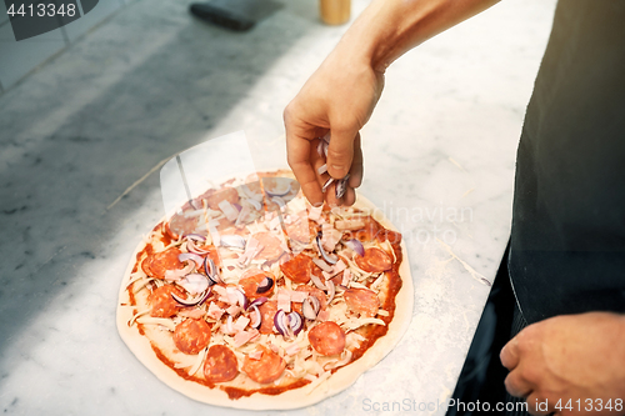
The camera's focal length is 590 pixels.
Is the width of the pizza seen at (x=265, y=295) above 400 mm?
No.
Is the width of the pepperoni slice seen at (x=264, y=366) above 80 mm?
No.
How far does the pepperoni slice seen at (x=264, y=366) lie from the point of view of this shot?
579 mm.
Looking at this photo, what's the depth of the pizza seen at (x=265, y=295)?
634 mm.
